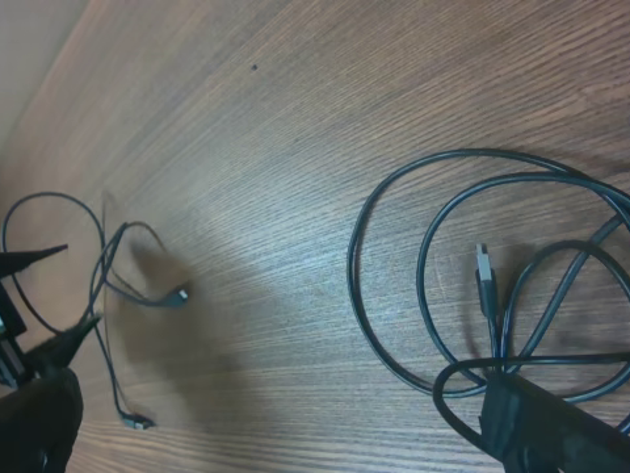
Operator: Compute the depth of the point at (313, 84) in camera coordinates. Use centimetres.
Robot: It's 27 centimetres away.
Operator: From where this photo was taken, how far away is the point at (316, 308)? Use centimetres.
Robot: It's about 26 centimetres away.
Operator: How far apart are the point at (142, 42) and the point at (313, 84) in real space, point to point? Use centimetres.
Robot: Straight line: 25 centimetres.
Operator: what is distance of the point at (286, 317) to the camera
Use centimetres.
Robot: 28 centimetres from the camera.
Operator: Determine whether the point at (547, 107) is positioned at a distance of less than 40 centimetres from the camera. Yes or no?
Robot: Yes.
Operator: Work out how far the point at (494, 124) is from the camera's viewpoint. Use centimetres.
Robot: It's roughly 20 centimetres from the lens.
